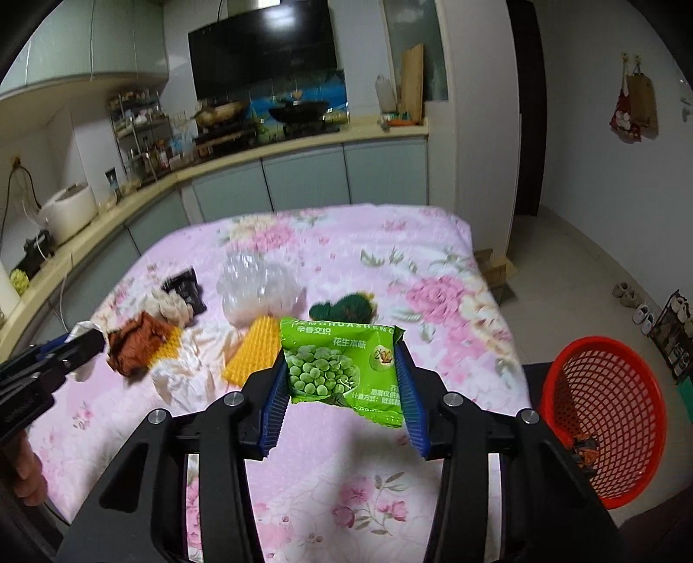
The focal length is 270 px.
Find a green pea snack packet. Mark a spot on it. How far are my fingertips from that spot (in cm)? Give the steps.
Where the fingertips would meet: at (346, 358), depth: about 12.9 cm
Green pea snack packet: at (342, 364), depth: about 10.5 cm
Forward = object depth - fingertip depth = 10.5 - 12.9 = -2.4 cm
Right of the fingertips: about -0.2 cm
Down from the fingertips: about -0.4 cm
Distance = sqrt(forward^2 + right^2 + down^2) = sqrt((-2.4)^2 + (-0.2)^2 + (-0.4)^2) = 2.4 cm
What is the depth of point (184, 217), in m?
1.099
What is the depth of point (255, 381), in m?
0.087
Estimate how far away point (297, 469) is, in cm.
15.8
